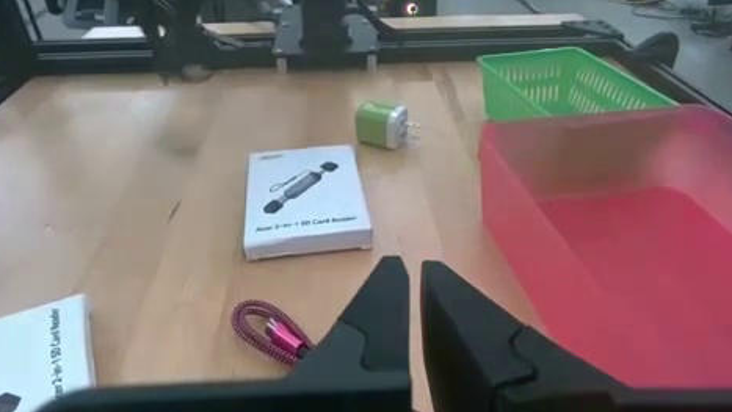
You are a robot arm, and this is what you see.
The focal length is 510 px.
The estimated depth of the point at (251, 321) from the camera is 290 millimeters.
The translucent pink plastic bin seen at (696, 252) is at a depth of 335 millimeters.
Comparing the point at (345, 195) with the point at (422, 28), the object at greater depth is the point at (422, 28).
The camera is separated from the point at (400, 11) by 2545 millimeters.
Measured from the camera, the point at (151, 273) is 329 millimeters away.
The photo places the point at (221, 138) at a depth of 474 millimeters.
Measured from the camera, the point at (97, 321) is 296 millimeters away.
